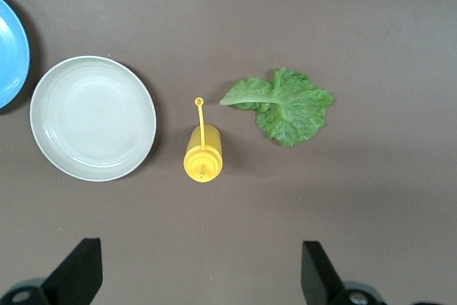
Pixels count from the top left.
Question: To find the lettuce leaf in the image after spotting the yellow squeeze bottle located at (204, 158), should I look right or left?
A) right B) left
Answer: A

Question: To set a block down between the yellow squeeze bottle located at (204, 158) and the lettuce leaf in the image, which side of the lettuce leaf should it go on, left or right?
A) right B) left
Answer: B

